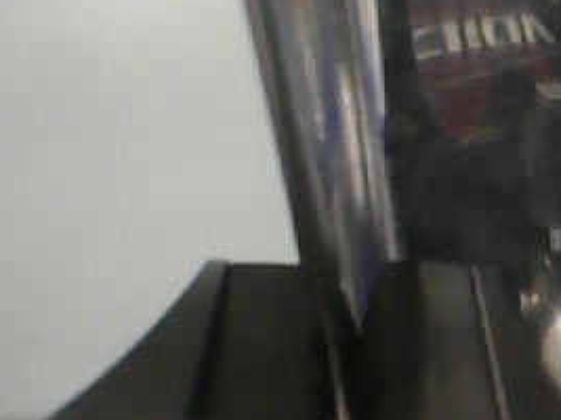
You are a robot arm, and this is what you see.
i need the depth for the spot at pixel (412, 295)
Round it. Spell it out.
=> eleven centimetres
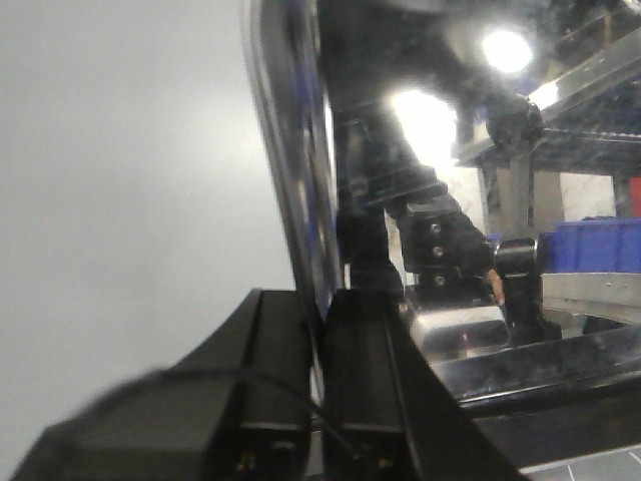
i need the depth for the spot at pixel (527, 335)
Round it. Spell it out.
=> twenty centimetres
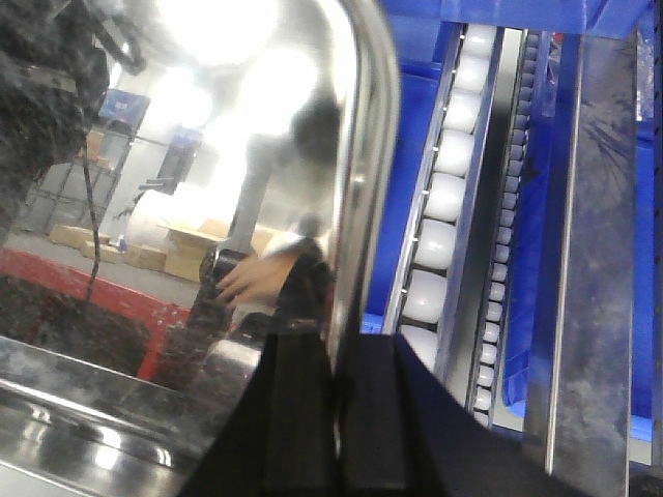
i need the depth for the dull steel rail at (602, 259)
Round it. Spell it out.
=> twenty-eight centimetres
